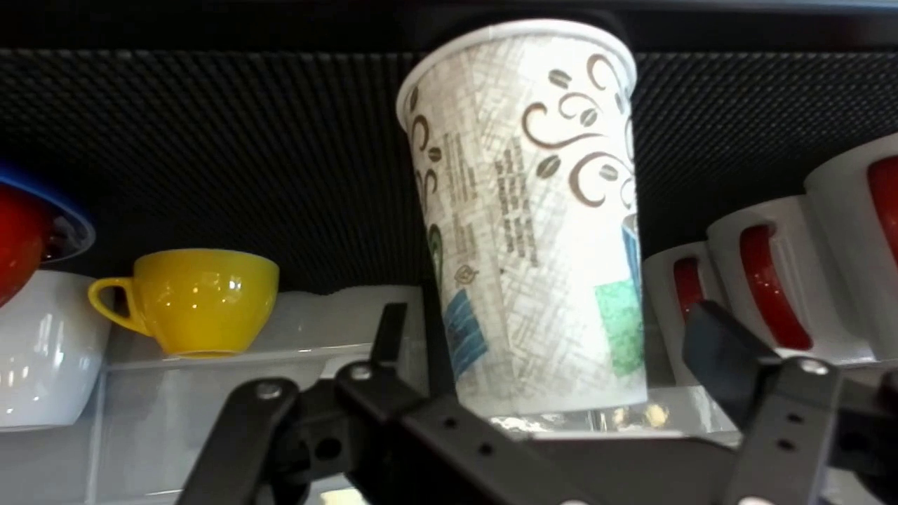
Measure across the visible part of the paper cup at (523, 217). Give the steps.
Actual size ≈ 6.4 cm
Opposite edges: (424, 224), (637, 209)
Size in the image = sqrt((637 - 424)^2 + (224 - 209)^2) = 214 px
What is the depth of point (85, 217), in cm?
22.3
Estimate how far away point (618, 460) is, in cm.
8.9
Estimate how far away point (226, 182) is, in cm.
24.2
